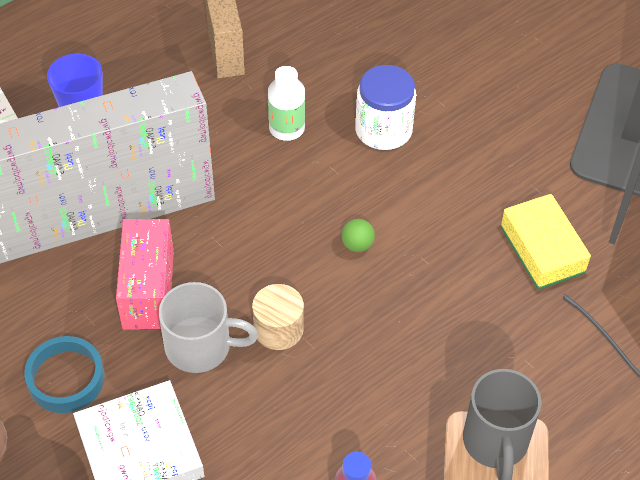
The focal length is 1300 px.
The mug located at (x=198, y=319) is how far from the bottle located at (x=286, y=105)? Measure in feet. Roughly is fine. Answer: approx. 1 ft
The surface at (x=593, y=383) is how far from the surface at (x=382, y=51)? Measure in feet. Roughly is fine. Answer: approx. 2 ft
The surface at (x=51, y=172) is how far from the surface at (x=520, y=223)? Measure in feet. Roughly is fine. Answer: approx. 2 ft
The surface at (x=288, y=174) is how far from the surface at (x=527, y=436)? Measure in feet. Roughly is fine. Answer: approx. 2 ft
Along the viewing direction, how far away is the bottle located at (x=286, y=105)? Measure in feet. Roughly is fine. Answer: approx. 6 ft
Looking at this photo, what's the depth of the surface at (x=130, y=173)? Measure in feet. Roughly is fine. Answer: approx. 5 ft
Please tell me the depth of the mug located at (x=198, y=319) as seen from the camera. Measure in feet. Roughly is fine. Answer: approx. 5 ft
what depth is the surface at (x=51, y=172) at
Measure in feet. Roughly is fine. Answer: approx. 5 ft
